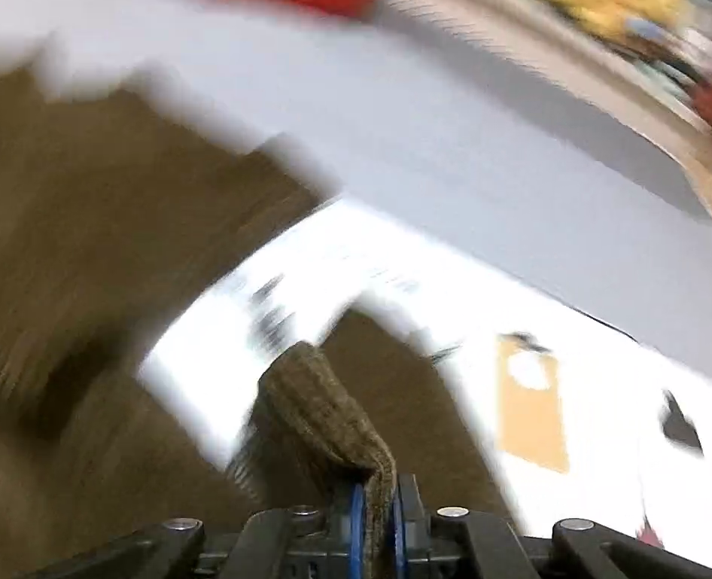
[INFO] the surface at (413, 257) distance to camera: 45.9 centimetres
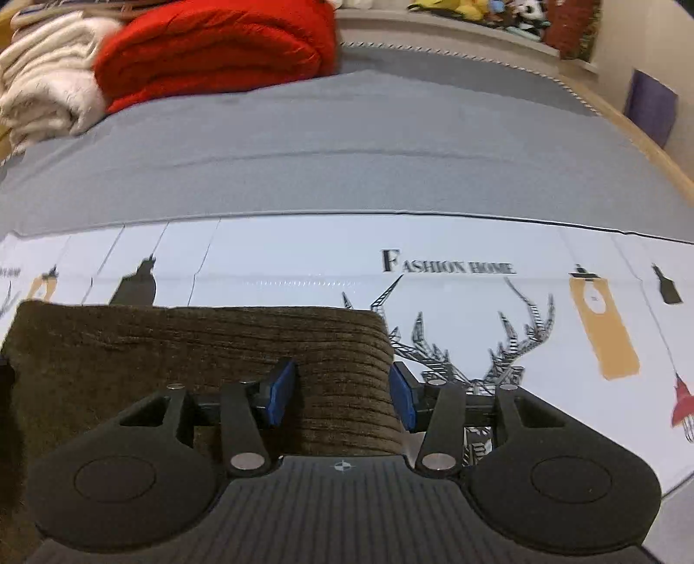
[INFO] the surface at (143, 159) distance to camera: 45.8 centimetres
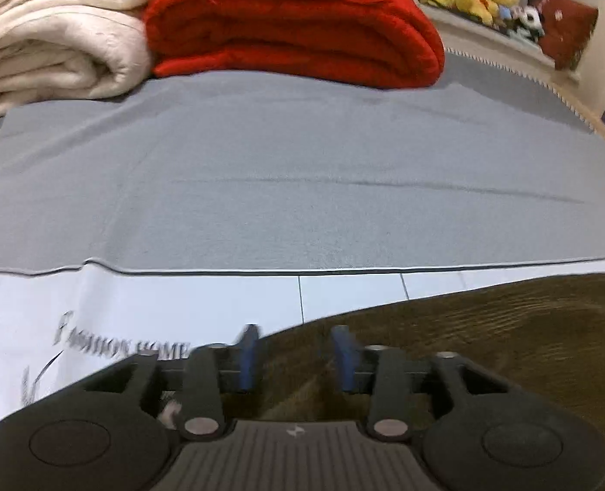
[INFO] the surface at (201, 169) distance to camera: 36.3 centimetres
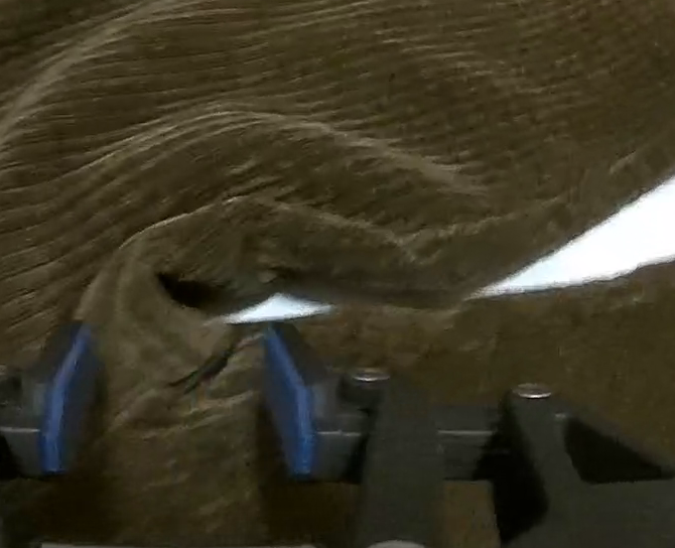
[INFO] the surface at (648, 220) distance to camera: 30.3 centimetres
